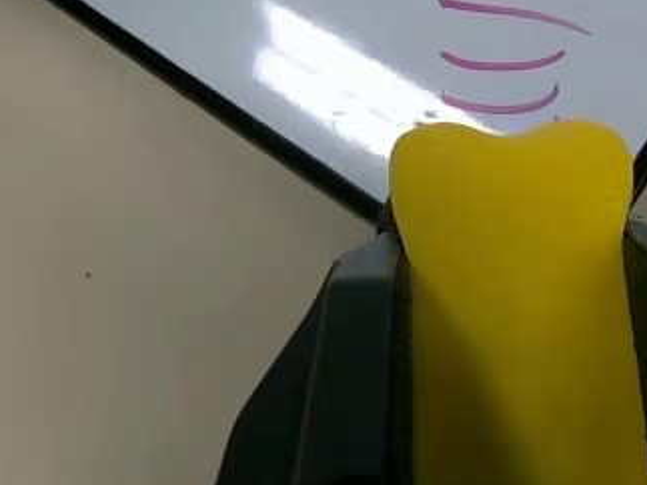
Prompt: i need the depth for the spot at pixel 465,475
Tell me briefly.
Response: The z-distance from the camera to the spot at pixel 465,475 is 8.3 cm.

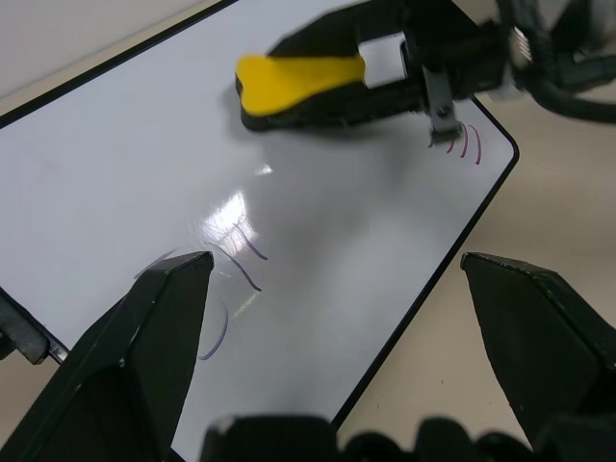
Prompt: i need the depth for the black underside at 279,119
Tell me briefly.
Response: The z-distance from the camera to the black underside at 279,119 is 18.9 cm.

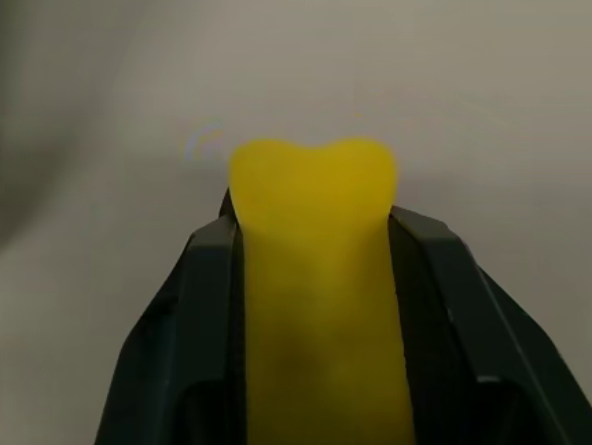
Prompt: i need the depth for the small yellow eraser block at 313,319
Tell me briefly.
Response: The z-distance from the camera to the small yellow eraser block at 313,319 is 8.7 cm.

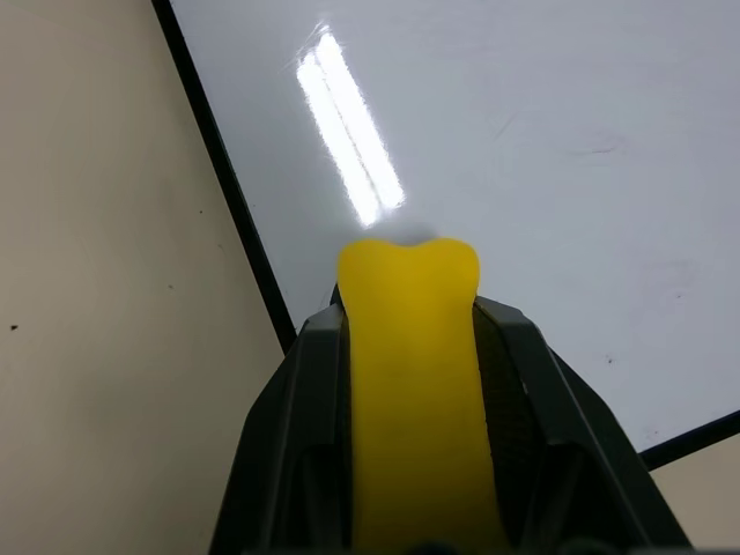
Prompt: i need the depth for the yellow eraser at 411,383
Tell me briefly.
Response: The z-distance from the camera to the yellow eraser at 411,383 is 8.2 cm.

